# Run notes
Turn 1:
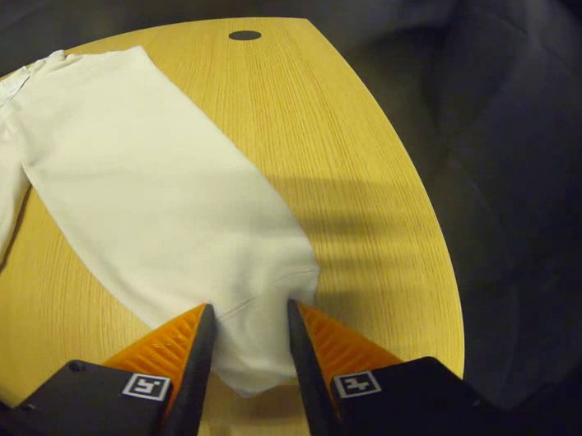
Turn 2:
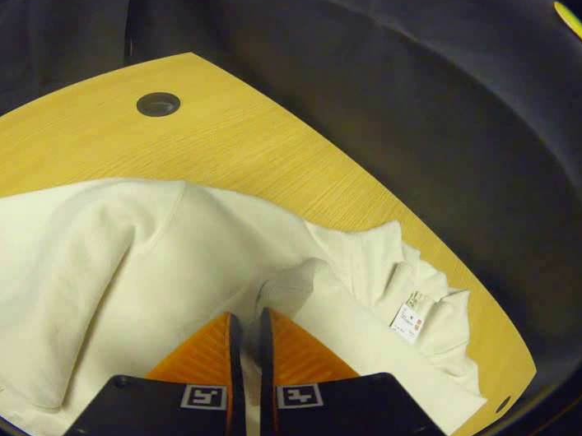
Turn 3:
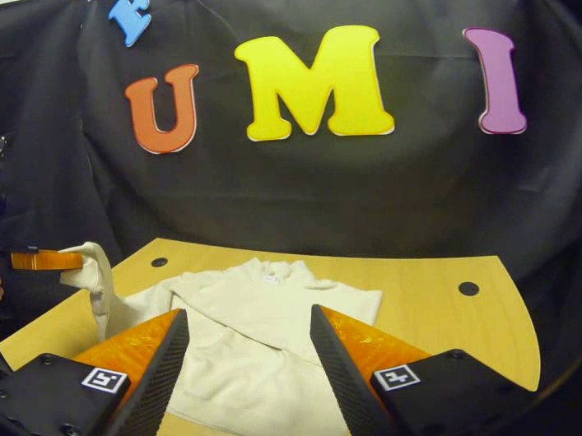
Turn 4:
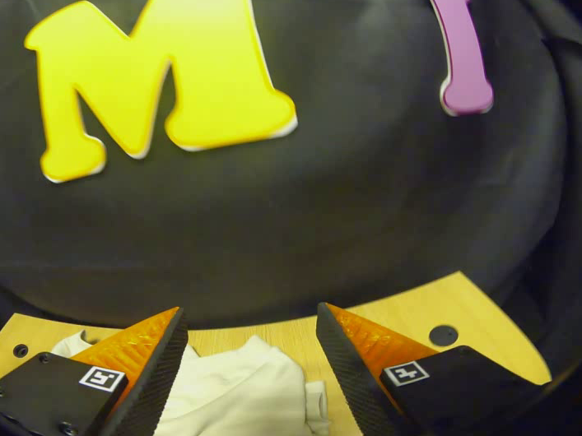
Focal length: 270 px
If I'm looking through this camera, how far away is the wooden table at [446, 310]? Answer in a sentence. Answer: Its depth is about 16.1 inches.
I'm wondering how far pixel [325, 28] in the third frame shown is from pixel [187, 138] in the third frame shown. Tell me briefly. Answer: approx 20.4 inches
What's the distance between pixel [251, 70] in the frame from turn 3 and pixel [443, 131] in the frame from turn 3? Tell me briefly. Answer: About 19.5 inches.
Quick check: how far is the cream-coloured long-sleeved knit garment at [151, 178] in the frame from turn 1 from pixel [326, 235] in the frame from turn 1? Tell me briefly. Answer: 5.5 inches
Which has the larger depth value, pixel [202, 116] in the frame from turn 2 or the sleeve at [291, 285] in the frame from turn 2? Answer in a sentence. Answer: Pixel [202, 116] in the frame from turn 2 is deeper.
